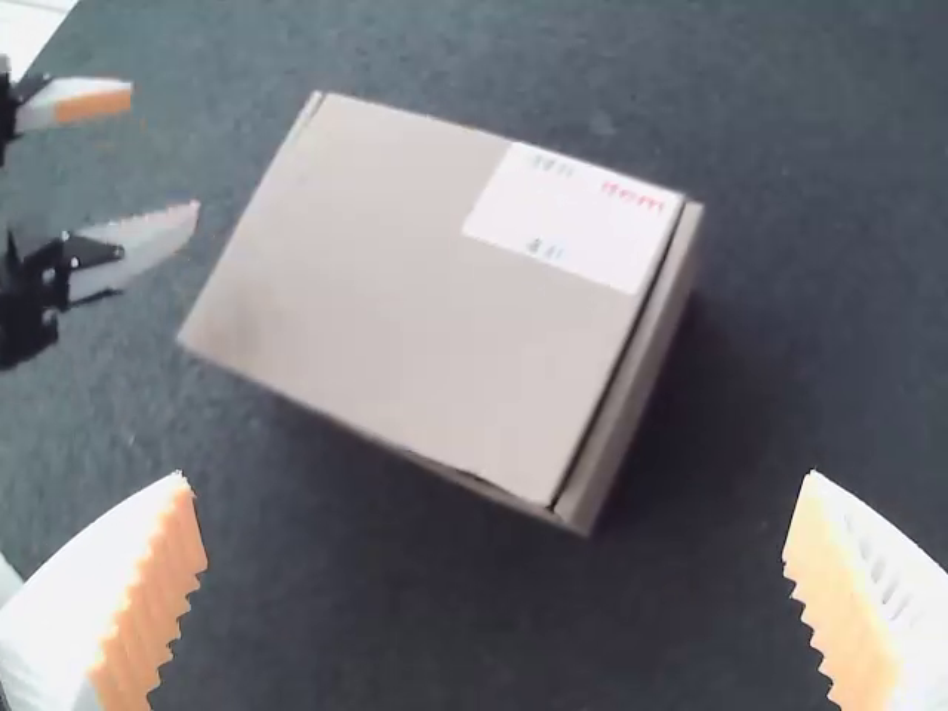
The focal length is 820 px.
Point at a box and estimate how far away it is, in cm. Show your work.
Pixel: (462, 292)
Endpoints: (380, 444), (511, 142)
Size in the image = √((511 − 380)² + (444 − 142)²) = 329 px
True size ≈ 12.4 cm
Depth = focal length × true size ÷ size in the image = 820 × 12.4 ÷ 329 = 30.9 cm
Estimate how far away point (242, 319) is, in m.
0.312
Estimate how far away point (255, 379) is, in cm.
30.3
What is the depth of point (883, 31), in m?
0.386
